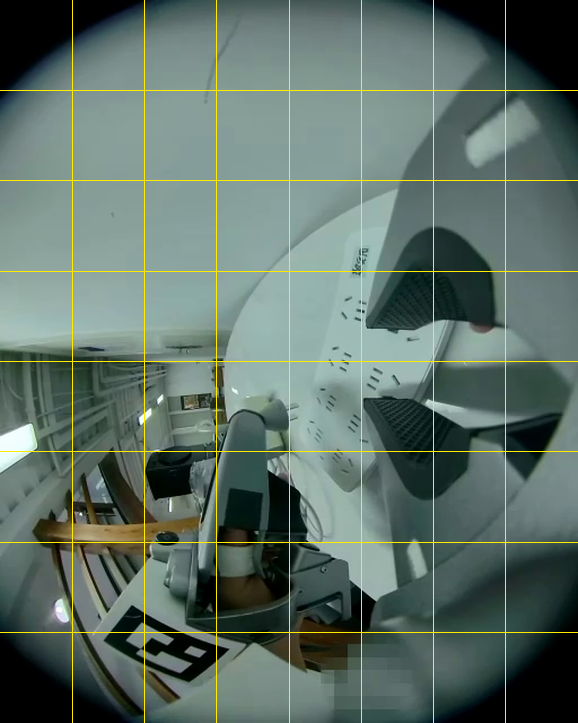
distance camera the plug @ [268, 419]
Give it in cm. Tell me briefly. Around 12.7 cm.
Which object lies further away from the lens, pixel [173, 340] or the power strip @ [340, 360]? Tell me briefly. Probably pixel [173, 340].
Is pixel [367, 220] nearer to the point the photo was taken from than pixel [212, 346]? Yes.
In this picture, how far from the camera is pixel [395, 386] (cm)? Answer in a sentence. The camera is 10.5 cm from pixel [395, 386].
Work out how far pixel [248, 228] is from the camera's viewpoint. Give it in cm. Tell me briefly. About 19.2 cm.
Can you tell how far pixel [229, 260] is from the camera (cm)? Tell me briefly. Roughly 26.4 cm from the viewpoint.
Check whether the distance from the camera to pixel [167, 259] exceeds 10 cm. Yes.
